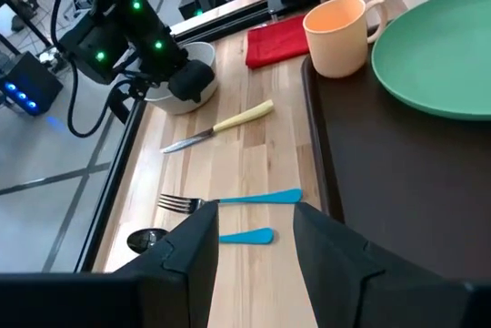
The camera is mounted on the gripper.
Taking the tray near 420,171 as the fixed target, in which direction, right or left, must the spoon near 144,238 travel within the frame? right
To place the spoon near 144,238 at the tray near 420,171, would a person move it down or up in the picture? up
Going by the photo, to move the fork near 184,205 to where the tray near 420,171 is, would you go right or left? right
